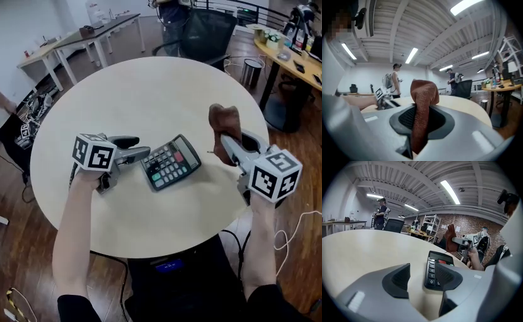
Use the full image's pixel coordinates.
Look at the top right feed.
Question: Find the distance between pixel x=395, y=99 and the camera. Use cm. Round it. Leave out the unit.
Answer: 67

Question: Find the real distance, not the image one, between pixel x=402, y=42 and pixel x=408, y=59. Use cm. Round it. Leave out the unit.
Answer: 92

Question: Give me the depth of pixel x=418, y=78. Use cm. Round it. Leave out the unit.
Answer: 401

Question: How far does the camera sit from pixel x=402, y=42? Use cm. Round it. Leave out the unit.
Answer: 180

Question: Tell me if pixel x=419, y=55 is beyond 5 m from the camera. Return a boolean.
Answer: False

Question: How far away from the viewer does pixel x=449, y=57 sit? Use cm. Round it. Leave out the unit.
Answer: 283

